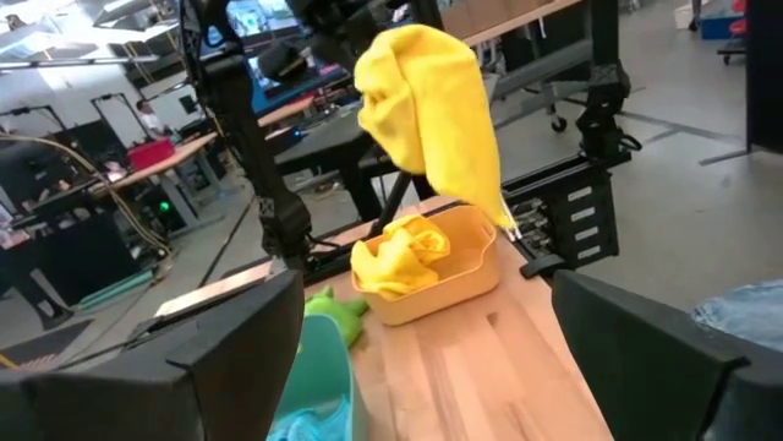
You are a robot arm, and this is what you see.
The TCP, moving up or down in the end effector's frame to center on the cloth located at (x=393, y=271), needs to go 190 millimetres down.
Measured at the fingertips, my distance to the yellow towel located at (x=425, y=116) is 299 millimetres.
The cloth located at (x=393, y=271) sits 438 millimetres from the gripper's fingertips.
